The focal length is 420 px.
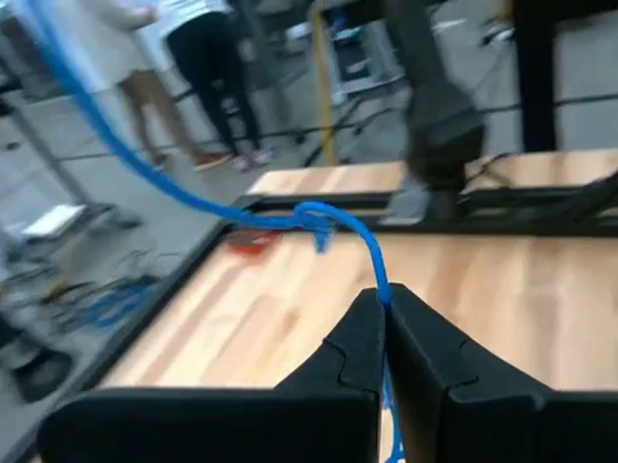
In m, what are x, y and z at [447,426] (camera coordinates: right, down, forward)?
(0.021, 0.029, 0.060)

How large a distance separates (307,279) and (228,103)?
236.6cm

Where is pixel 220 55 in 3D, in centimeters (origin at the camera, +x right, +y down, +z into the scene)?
(-51.1, -103.2, 250.8)

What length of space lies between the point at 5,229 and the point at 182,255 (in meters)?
1.342

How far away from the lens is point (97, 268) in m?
2.437

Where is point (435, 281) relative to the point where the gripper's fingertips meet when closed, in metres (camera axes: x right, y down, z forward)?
(0.122, 0.036, 0.350)

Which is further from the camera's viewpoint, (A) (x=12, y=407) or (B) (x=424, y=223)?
(A) (x=12, y=407)

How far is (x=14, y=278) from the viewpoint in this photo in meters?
2.677

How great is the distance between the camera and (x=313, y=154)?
2.571m

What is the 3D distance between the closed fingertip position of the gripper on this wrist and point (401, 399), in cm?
2.7

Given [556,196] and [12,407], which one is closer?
[556,196]

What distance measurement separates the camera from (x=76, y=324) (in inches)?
80.95

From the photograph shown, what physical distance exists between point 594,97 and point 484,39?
1373 mm

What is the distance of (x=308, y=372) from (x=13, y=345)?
2146 mm

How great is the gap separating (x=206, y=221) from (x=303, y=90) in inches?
55.99

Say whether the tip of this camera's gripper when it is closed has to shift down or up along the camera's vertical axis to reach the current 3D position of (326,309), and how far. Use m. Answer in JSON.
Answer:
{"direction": "down", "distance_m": 0.071}

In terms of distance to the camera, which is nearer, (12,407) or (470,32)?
(12,407)

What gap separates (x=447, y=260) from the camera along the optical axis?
0.475 m

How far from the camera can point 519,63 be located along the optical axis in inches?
29.23

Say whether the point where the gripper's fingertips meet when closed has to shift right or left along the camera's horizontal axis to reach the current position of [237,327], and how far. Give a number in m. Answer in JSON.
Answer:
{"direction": "left", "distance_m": 0.106}

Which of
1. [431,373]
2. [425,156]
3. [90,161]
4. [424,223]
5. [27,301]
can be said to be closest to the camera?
[431,373]

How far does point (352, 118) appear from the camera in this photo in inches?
102.92

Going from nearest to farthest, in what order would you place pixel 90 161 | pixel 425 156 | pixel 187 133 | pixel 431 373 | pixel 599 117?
pixel 431 373
pixel 425 156
pixel 599 117
pixel 187 133
pixel 90 161

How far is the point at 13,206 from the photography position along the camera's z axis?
10.373 feet

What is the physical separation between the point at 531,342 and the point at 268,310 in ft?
0.978

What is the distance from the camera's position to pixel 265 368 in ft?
1.479

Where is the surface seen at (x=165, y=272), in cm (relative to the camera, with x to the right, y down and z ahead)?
(-71.3, 20.4, 216.0)
